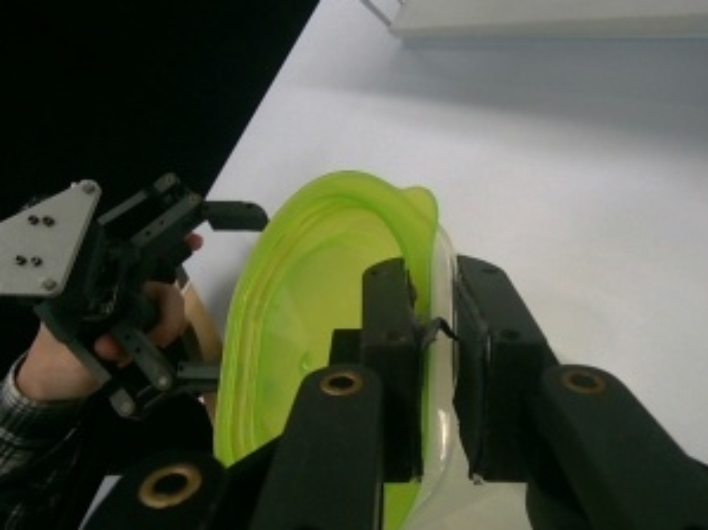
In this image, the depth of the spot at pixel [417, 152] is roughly 28.8 cm.
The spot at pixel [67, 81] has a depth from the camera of 104.4 cm.
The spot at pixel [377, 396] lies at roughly 7.2 cm from the camera.
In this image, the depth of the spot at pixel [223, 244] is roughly 44.5 cm.
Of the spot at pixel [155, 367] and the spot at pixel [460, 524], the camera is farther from the spot at pixel [155, 367].
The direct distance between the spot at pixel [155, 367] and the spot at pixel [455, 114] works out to 21.3 cm.
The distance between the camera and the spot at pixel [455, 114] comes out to 27.5 cm.
